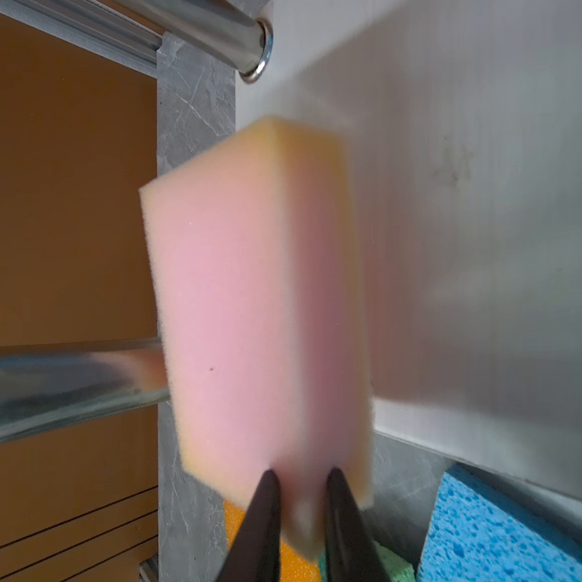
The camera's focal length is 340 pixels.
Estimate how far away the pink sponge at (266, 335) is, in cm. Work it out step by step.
Actual span: about 9.8 cm
Edges: (236, 133), (299, 554)
Span in pixels = sqrt((299 - 236)^2 + (554 - 133)^2) = 426 px
Depth = focal length * actual span / span in pixels = 340 * 9.8 / 426 = 7.8 cm
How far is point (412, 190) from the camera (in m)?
0.123
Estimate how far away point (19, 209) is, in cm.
40.5
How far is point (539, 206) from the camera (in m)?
0.095
